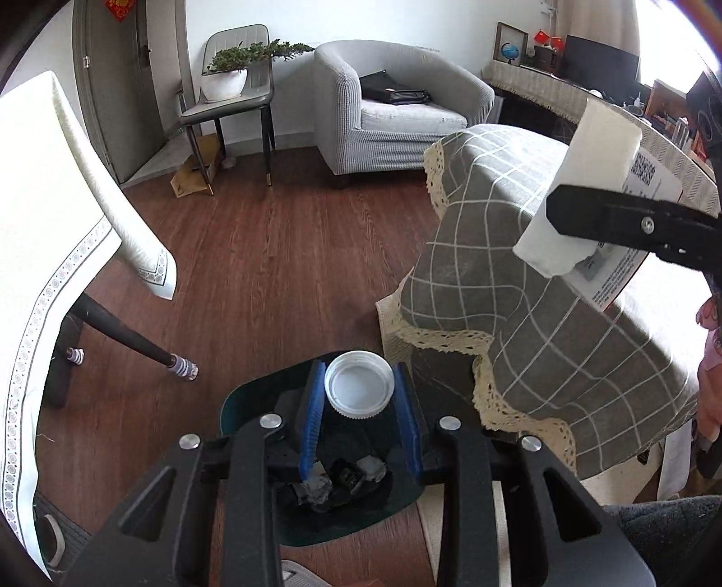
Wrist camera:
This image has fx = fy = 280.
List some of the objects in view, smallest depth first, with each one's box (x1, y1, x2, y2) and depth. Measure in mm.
- gray armchair: [314, 40, 494, 175]; 879 mm
- black metal chair: [179, 24, 276, 194]; 896 mm
- black bag: [360, 70, 432, 105]; 980 mm
- cardboard box: [171, 134, 220, 198]; 1195 mm

